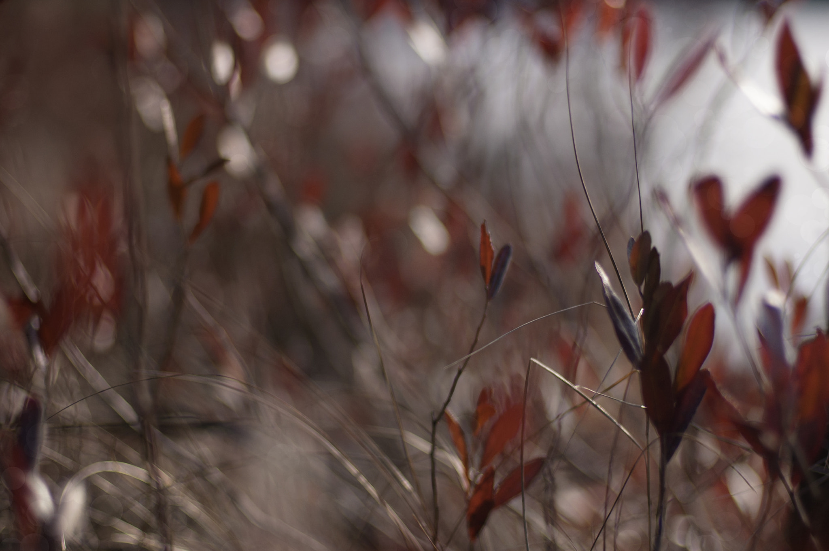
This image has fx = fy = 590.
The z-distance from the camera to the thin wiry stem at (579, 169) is 6.7 in.
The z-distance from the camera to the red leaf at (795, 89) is 8.6 in.
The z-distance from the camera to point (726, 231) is 8.3 in.
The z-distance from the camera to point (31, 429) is 7.8 in.
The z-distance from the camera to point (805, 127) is 8.6 in.
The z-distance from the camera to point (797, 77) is 8.5 in.
